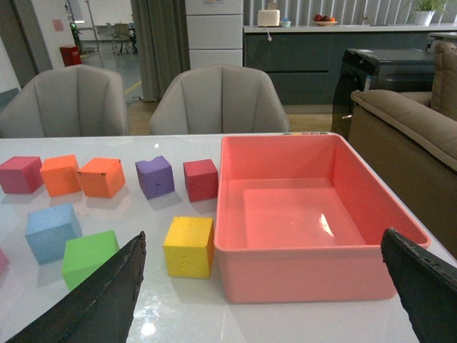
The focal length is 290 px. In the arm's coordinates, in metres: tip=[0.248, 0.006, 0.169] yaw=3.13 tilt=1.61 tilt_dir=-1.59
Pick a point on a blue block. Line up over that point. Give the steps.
Blue block: pixel (53, 225)
Spot straight below the gripper: below the picture
Gap right in the picture ≈ -0.274 m
Gap up in the picture ≈ 0.258 m
Picture right, in the arm's axes = (cos(yaw), sin(yaw)) = (cos(3.13), sin(3.13)) = (-1.000, 0.012)
Picture up, in the arm's axes = (-sin(yaw), cos(yaw)) = (-0.012, -1.000)
Move = gap right × picture right + gap up × picture up = -0.274 × (-1.000, 0.012) + 0.258 × (-0.012, -1.000) = (0.271, -0.261) m
New position = tip + move = (0.248, 0.006) + (0.271, -0.261) = (0.519, -0.255) m
Distance to move = √(0.271² + (-0.261)²) = 0.376 m
Already lined up (within 0.02 m)? 0.376 ≥ 0.02, so no
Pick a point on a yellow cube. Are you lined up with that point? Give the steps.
Yellow cube: pixel (189, 241)
Spot straight below the gripper: below the picture
Gap right in the picture ≈ -0.066 m
Gap up in the picture ≈ 0.219 m
Picture right, in the arm's axes = (cos(yaw), sin(yaw)) = (cos(3.13), sin(3.13)) = (-1.000, 0.012)
Picture up, in the arm's axes = (-sin(yaw), cos(yaw)) = (-0.012, -1.000)
Move = gap right × picture right + gap up × picture up = -0.066 × (-1.000, 0.012) + 0.219 × (-0.012, -1.000) = (0.063, -0.220) m
New position = tip + move = (0.248, 0.006) + (0.063, -0.220) = (0.311, -0.214) m
Distance to move = √(0.063² + (-0.220)²) = 0.229 m
Lined up (within 0.02 m)? 0.229 ≥ 0.02, so no
